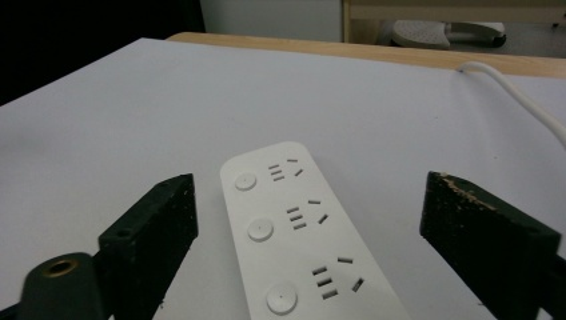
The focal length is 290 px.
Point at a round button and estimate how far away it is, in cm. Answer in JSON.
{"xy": [282, 295], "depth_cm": 13.8}
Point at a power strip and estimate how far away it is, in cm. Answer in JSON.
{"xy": [313, 276], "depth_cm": 14.4}
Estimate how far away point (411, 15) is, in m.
1.201
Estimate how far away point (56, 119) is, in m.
0.375
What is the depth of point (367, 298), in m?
0.133
